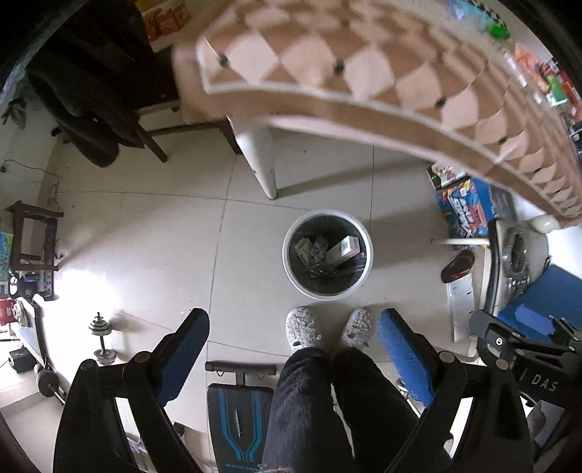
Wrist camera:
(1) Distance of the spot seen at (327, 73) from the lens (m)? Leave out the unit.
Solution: 0.175
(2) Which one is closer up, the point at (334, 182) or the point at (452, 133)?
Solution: point at (452, 133)
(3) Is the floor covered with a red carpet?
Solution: No, it's pale tile.
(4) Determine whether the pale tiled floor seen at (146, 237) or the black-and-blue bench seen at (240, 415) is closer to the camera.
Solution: black-and-blue bench
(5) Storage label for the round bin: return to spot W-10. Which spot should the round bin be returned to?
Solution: The round bin should be returned to spot W-10.
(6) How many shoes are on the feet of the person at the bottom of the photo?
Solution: There are two shoes on the person's feet.
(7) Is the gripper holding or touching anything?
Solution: No, the gripper's fingers are open and empty.
